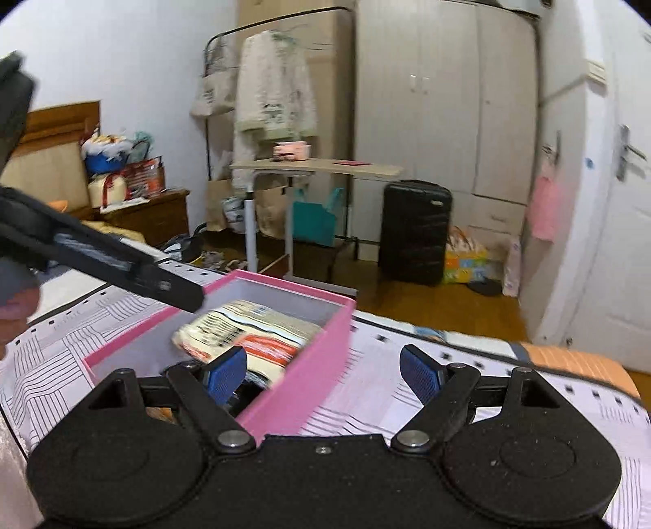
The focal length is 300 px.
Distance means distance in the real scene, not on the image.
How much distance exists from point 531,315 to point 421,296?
1.866 ft

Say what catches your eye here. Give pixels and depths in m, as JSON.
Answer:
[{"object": "black hard-shell suitcase", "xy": [415, 232], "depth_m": 1.449}, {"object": "box", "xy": [309, 366], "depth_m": 0.279}]

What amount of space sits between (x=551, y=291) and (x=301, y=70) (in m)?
1.629

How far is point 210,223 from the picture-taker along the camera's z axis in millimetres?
1825

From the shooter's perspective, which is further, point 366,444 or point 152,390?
point 152,390

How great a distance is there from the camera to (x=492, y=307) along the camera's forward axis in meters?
1.375

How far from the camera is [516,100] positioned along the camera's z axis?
114.5 cm

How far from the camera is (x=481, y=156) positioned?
1360 mm

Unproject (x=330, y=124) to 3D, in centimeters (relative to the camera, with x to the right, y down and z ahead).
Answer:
(5.1, -91.4, 157.6)

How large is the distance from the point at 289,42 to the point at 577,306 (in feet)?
6.096

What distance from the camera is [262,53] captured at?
44.33 inches

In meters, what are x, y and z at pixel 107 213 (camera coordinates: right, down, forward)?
(-0.862, -0.285, 0.981)

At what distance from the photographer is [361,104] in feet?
4.612

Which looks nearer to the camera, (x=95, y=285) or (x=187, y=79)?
(x=95, y=285)

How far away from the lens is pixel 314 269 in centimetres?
154.8

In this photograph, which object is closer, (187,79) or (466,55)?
(466,55)

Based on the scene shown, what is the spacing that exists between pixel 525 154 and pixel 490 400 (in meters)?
1.739

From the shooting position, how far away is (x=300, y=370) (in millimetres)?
261
